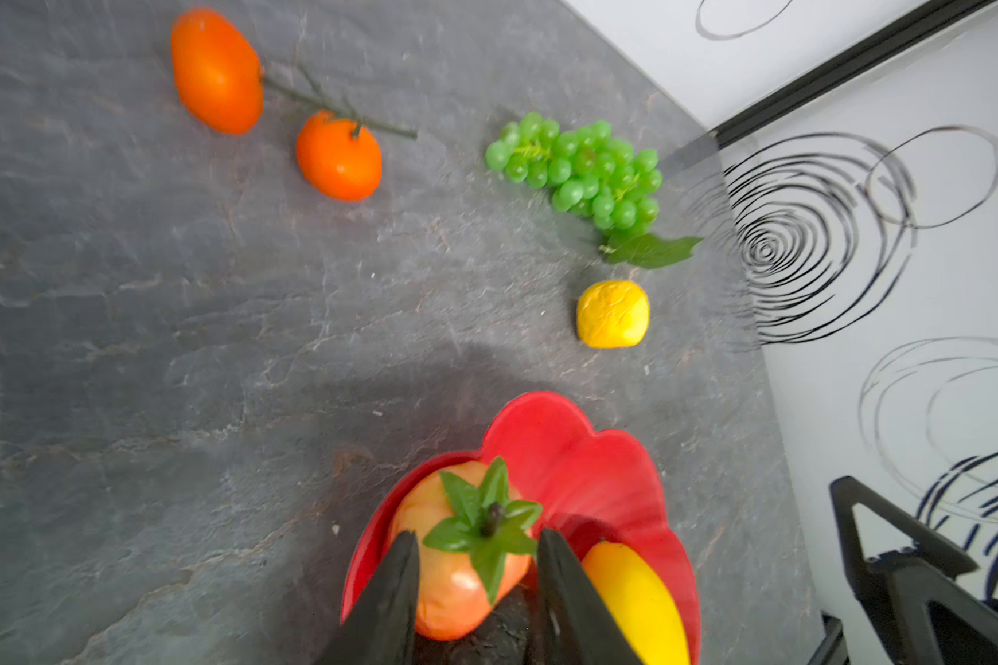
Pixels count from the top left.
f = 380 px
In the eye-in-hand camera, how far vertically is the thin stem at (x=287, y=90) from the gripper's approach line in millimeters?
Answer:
up by 102 mm
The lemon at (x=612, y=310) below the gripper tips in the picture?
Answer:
no
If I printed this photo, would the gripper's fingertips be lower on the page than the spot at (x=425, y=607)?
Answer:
no
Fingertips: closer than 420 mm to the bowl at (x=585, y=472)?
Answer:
yes
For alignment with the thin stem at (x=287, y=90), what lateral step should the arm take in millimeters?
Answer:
left by 104 mm
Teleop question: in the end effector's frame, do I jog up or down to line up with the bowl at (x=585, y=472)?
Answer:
down
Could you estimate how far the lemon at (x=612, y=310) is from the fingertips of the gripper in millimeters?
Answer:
229 mm
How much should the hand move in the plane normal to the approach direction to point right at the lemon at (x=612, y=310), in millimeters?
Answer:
right by 103 mm, down by 32 mm
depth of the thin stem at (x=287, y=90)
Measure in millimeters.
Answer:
211 mm
